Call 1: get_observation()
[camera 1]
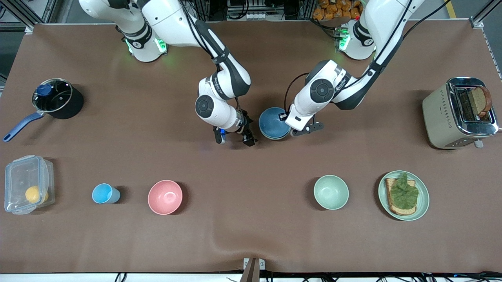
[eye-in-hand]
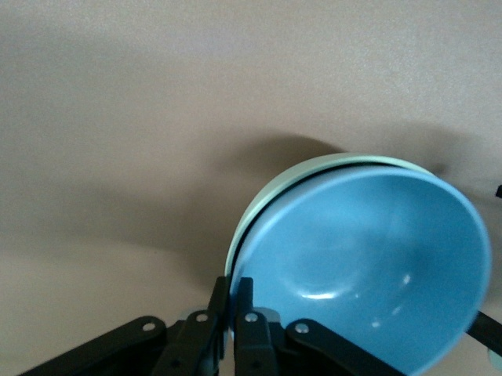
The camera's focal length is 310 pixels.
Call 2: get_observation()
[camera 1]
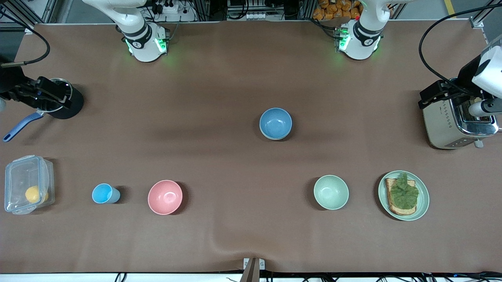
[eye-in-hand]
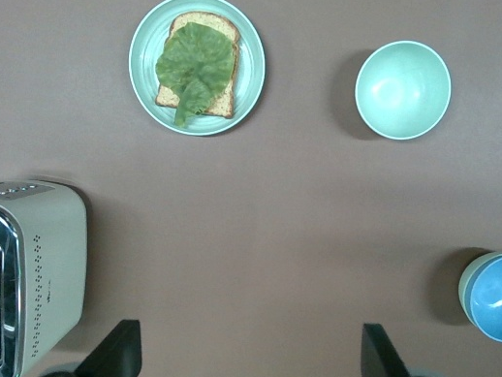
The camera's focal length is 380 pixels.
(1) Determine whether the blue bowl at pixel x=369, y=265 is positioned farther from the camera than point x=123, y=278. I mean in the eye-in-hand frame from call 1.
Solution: No
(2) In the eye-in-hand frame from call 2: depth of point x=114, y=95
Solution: Around 597 millimeters
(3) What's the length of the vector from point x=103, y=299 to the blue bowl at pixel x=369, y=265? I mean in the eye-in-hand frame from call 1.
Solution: Around 193 millimeters
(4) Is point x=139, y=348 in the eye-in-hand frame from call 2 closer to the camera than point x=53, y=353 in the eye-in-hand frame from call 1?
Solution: Yes
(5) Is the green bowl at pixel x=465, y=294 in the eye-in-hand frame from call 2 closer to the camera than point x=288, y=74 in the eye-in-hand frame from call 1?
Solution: No
